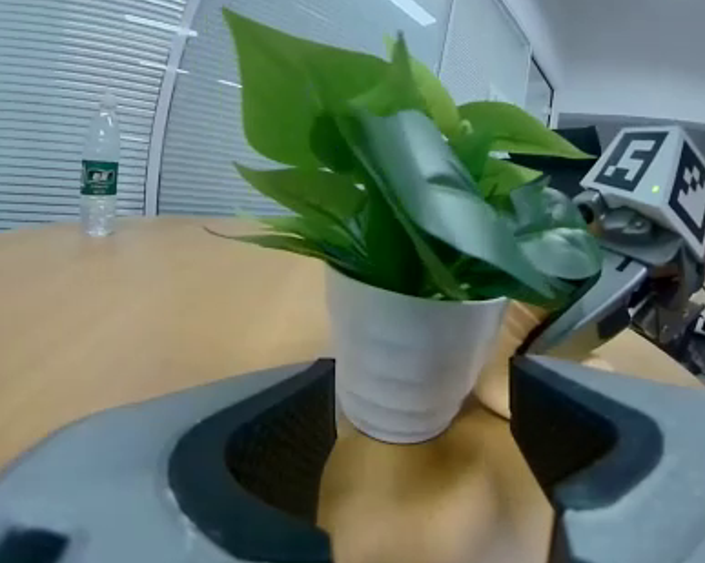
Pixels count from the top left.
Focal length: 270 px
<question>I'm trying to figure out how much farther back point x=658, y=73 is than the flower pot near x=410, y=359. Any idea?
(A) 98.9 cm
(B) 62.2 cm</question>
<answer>(A) 98.9 cm</answer>
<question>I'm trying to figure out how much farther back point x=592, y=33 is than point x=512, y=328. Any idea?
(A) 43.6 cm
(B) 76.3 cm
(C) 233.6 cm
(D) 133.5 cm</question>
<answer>(D) 133.5 cm</answer>
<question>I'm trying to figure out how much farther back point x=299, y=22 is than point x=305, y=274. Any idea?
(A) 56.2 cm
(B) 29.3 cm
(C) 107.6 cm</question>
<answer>(B) 29.3 cm</answer>
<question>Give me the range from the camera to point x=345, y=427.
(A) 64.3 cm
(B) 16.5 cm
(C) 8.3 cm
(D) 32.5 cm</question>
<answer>(B) 16.5 cm</answer>
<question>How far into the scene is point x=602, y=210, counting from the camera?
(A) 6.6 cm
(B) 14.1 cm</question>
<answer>(B) 14.1 cm</answer>
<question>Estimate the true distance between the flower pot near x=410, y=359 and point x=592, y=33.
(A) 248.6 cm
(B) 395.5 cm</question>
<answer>(B) 395.5 cm</answer>
